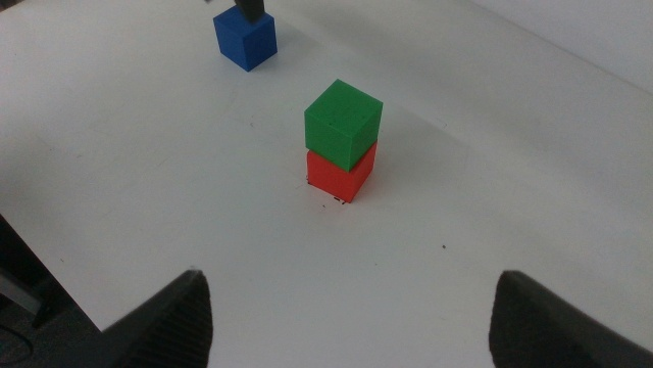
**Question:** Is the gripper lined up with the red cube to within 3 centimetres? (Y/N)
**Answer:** N

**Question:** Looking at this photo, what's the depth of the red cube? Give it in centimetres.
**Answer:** 43.4

